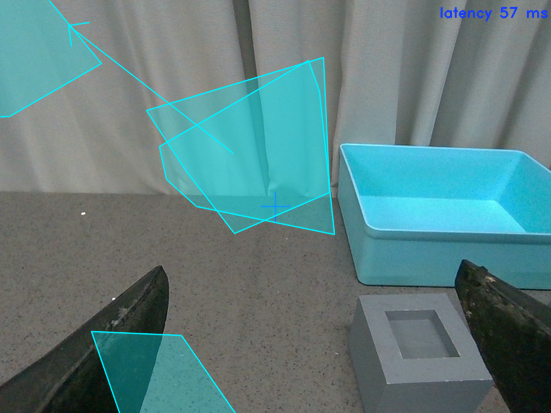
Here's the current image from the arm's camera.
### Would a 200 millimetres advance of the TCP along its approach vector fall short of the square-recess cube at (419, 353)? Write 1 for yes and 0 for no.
0

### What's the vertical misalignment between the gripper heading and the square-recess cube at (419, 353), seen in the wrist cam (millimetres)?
Just 198 millimetres down.

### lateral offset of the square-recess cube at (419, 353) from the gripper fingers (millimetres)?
121 millimetres to the right.

